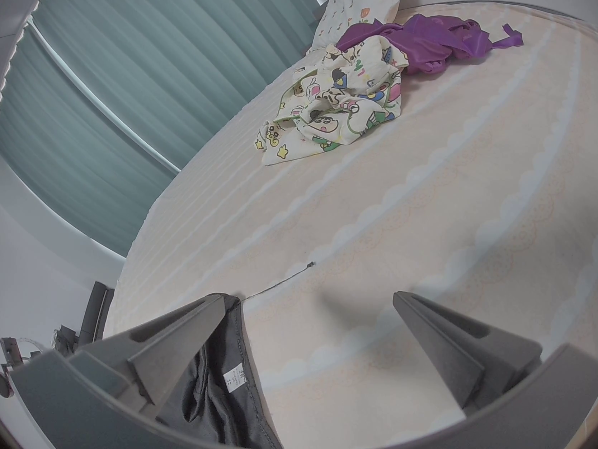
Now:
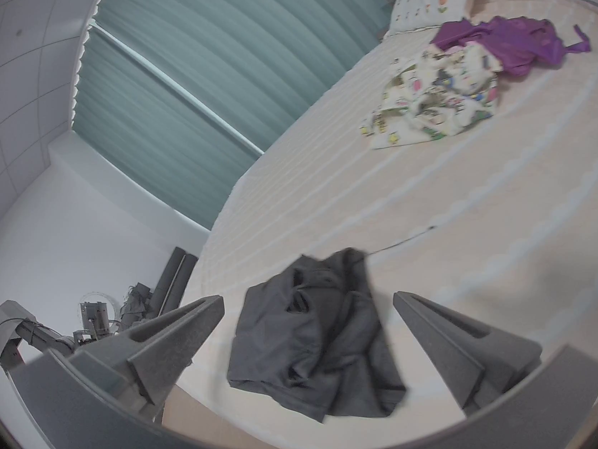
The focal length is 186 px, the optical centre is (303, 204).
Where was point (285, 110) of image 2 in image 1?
[205, 126]
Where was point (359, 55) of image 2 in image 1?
[281, 69]
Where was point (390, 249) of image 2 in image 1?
[266, 293]
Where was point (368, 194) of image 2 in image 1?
[252, 220]
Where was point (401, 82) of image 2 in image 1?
[301, 89]
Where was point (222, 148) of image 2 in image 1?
[138, 167]
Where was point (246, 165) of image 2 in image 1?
[163, 186]
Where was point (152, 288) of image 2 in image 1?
[77, 332]
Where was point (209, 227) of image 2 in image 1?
[125, 256]
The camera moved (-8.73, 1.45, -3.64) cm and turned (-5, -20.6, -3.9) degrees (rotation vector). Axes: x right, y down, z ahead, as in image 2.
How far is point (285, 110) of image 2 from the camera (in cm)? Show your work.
Match in image 1: (205, 126)
Lens distortion: too large to triangulate
Depth by eye ≈ 149.2 cm
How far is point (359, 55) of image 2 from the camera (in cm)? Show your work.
Match in image 1: (281, 69)
Lens distortion: too large to triangulate
Depth by eye ≈ 116.6 cm
